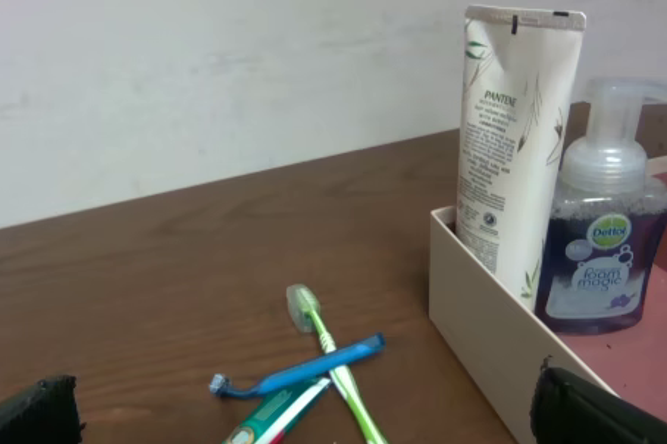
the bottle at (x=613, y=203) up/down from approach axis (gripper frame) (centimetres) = 3.6 down
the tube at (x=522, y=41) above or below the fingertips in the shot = above
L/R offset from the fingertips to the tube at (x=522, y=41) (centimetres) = 10.7 to the right
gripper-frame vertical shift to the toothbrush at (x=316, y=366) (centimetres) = 14.7 down
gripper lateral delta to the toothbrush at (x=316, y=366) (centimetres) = 1.3 to the right
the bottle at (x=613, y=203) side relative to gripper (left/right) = right
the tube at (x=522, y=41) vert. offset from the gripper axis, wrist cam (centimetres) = 5.2 up
